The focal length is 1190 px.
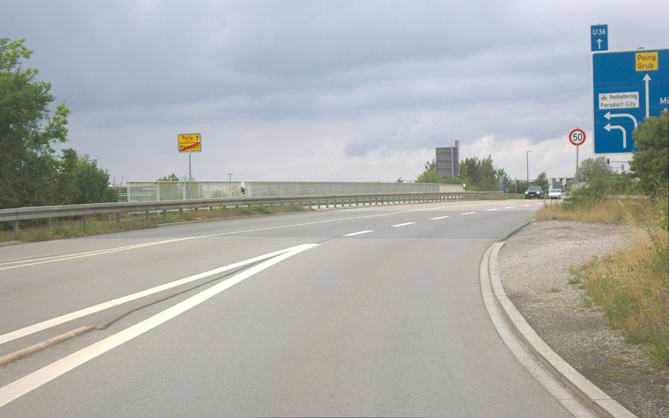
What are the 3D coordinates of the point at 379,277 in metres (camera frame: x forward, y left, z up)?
(19.27, -0.76, -1.17)

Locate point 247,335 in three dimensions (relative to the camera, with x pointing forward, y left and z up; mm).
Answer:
(12422, 879, -1355)

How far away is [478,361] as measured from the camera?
35.0ft

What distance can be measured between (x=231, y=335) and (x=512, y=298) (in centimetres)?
484

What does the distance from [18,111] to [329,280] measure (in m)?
19.9

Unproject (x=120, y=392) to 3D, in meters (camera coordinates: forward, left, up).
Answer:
(9.00, 1.60, -1.41)

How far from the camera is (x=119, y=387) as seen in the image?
364 inches

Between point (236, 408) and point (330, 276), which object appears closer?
point (236, 408)

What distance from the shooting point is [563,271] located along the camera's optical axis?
19.2m

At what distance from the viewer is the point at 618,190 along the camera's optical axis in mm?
37857

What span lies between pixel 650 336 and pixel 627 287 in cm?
315

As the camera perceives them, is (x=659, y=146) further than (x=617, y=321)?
Yes

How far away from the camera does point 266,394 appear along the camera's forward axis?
893 centimetres

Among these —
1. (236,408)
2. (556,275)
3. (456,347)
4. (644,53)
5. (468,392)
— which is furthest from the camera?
(644,53)

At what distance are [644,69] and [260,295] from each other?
87.9 feet

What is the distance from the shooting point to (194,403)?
8593 mm

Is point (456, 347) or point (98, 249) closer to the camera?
point (456, 347)

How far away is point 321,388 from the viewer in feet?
30.3

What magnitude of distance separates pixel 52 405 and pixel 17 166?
2998cm

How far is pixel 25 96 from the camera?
36364 mm

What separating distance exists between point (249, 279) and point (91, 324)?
583 centimetres

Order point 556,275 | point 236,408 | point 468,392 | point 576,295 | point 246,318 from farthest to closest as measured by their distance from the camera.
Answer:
point 556,275
point 576,295
point 246,318
point 468,392
point 236,408

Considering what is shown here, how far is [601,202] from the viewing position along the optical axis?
3725 cm
